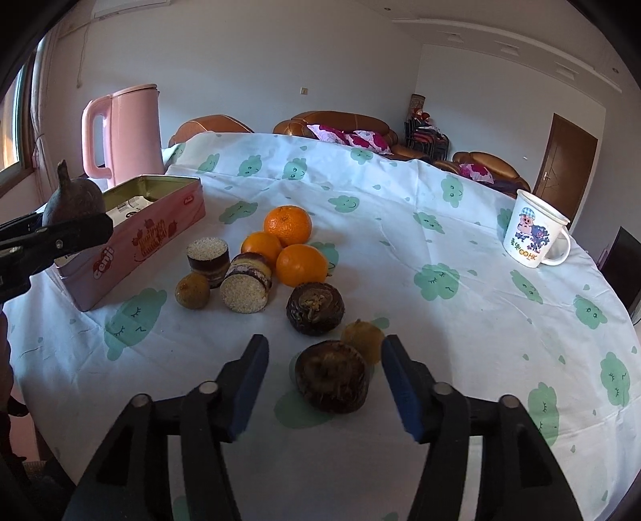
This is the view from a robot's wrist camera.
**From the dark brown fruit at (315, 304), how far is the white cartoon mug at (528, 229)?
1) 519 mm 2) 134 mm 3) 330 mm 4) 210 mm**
3)

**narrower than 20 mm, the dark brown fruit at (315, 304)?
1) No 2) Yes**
1)

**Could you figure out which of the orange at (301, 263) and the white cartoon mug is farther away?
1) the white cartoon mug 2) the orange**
1)

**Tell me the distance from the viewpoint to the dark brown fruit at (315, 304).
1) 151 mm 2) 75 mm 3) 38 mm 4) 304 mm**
1)

